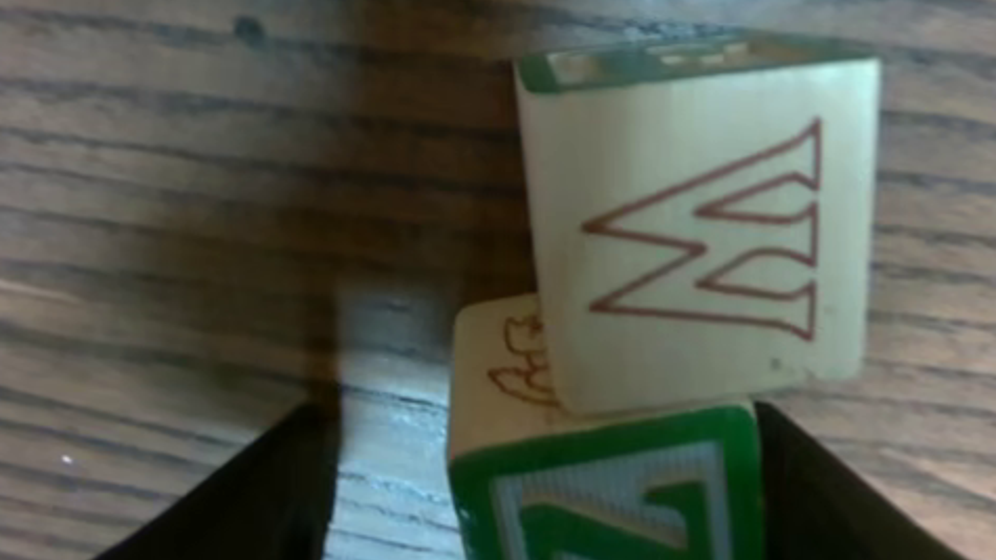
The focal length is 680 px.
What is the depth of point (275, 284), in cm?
9.0
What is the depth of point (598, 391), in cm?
6.3
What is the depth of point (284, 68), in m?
0.08
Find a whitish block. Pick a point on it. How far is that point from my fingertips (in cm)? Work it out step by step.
Where the fingertips would meet: pixel (517, 442), depth ≈ 9.5 cm
Whitish block: pixel (701, 139), depth ≈ 5.6 cm
Forward = object depth - fingertip depth = 5.6 - 9.5 = -3.9 cm
Right of the fingertips ≈ 1.5 cm
Down from the fingertips ≈ -3.9 cm
Distance = √(forward² + right² + down²) = √((-3.9)² + 1.5² + (-3.9)²) = 5.7 cm
